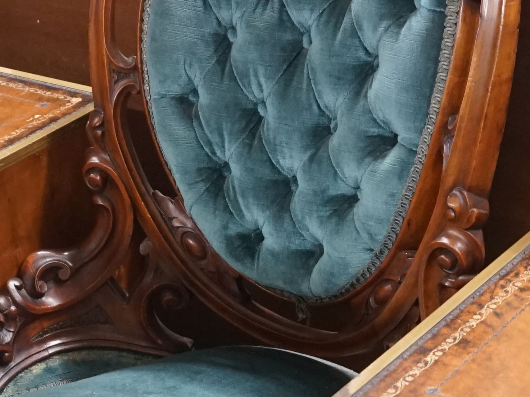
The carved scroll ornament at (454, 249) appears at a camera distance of 1.87 m.
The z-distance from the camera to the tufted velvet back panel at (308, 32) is 2.01 m.
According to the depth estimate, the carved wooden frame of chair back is 2.18 m from the camera.
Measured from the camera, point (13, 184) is 2.22 m away.
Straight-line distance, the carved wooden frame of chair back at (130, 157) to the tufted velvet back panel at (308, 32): 0.27 m.
